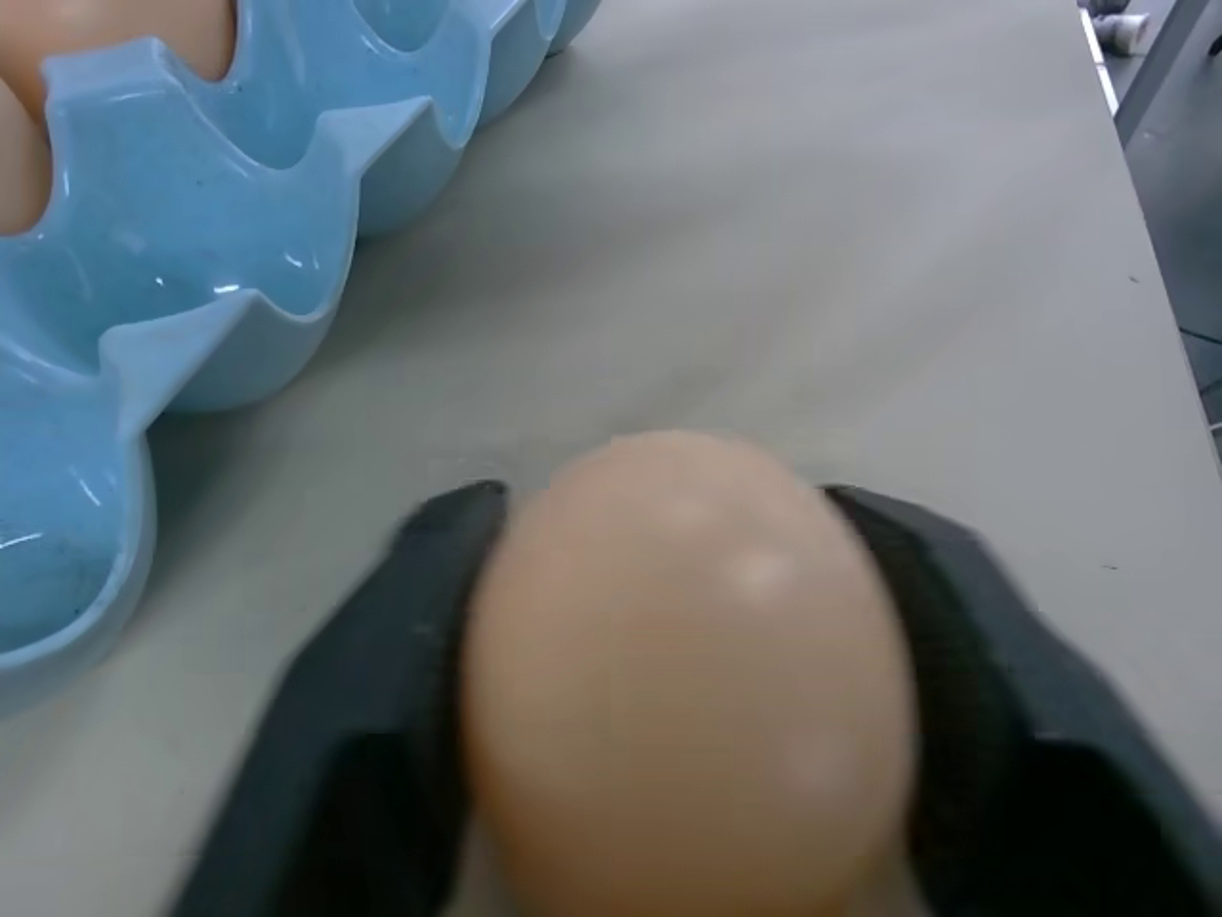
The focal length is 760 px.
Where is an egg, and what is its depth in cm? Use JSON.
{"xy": [718, 581], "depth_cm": 6.7}
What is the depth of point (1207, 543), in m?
0.092
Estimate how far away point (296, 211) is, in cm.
11.2
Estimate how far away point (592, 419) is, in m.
0.111
